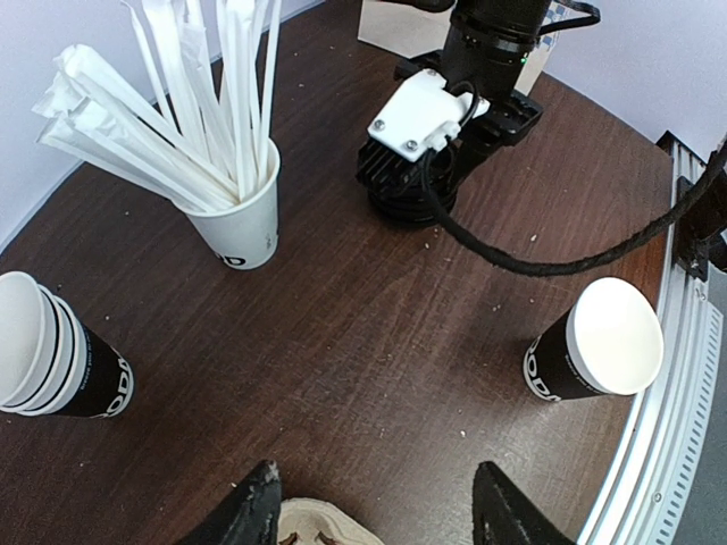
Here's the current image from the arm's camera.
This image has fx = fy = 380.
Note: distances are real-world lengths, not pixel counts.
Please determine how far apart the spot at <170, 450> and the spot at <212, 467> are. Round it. Looks like 4 centimeters.
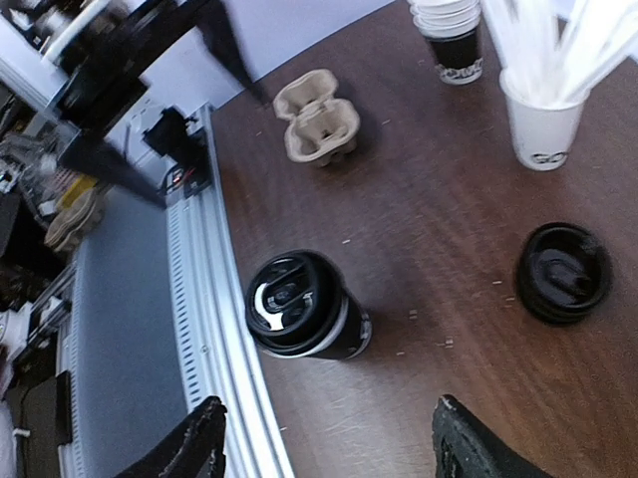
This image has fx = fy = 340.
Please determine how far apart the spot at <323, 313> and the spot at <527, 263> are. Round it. Looks like 18 centimeters.
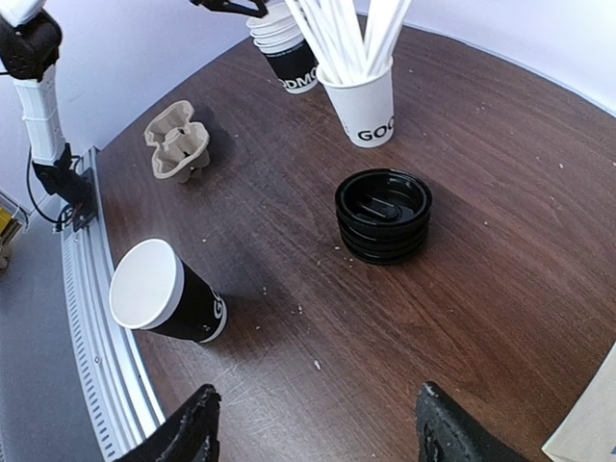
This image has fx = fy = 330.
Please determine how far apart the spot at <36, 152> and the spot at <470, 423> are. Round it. Looks like 69 centimeters.
